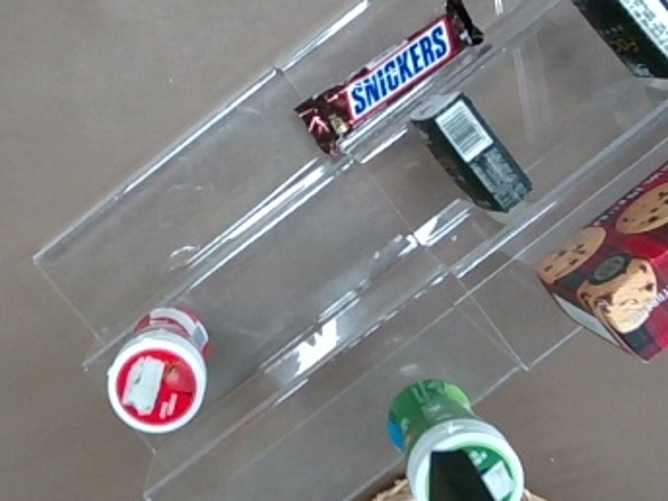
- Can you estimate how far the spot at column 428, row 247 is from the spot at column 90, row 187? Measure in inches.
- Roughly 10.3in
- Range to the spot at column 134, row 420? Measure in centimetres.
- Roughly 42.7cm
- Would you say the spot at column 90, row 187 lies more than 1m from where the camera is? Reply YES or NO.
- NO
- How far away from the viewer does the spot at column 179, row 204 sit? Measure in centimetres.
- Roughly 57.7cm
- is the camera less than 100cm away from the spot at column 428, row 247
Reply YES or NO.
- YES
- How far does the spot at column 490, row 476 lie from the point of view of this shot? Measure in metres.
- Roughly 0.381m
